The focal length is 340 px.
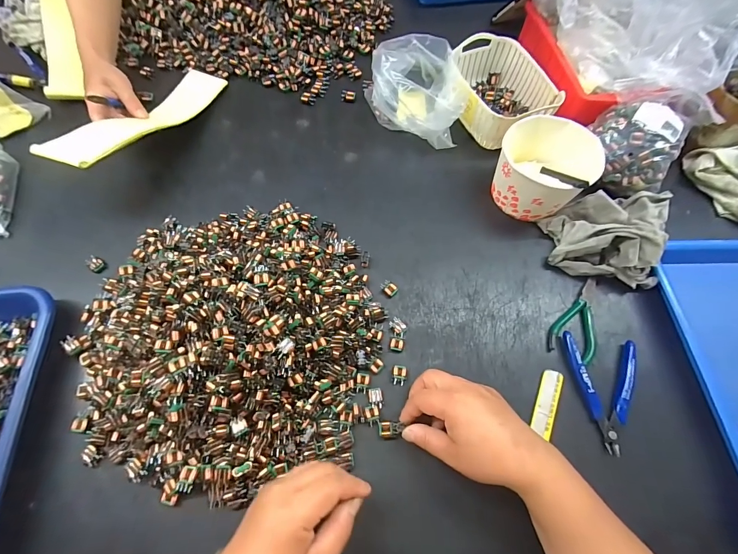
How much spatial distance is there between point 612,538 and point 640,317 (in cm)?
25.6

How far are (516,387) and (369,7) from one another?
66.0 centimetres

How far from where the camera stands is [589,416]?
0.363m

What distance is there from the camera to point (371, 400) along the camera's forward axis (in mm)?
362

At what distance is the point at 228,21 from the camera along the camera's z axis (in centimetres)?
55.5

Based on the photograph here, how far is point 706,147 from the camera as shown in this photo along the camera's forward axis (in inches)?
19.34

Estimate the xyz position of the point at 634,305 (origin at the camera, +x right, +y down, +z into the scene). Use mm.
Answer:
(325, 34, 421)

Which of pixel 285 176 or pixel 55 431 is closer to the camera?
pixel 55 431

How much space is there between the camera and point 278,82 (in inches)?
21.93

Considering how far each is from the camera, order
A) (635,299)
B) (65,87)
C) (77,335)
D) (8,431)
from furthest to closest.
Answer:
(65,87)
(635,299)
(77,335)
(8,431)

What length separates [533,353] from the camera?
390 millimetres

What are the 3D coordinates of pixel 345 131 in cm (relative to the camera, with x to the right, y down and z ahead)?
(-3.7, -22.4, 52.9)

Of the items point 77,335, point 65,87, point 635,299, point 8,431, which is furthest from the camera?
point 65,87

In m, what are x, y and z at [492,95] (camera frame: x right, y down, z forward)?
(0.193, -0.283, 0.538)

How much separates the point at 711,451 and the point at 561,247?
0.840 feet

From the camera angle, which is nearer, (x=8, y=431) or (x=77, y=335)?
(x=8, y=431)

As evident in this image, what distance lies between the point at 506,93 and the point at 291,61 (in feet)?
1.154

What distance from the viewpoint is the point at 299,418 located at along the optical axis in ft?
1.076

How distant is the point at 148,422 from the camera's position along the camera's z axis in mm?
325

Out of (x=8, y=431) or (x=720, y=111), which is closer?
(x=8, y=431)

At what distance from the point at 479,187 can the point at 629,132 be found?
0.625ft

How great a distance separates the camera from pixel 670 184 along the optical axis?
0.509m

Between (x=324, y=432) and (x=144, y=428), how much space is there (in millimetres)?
169
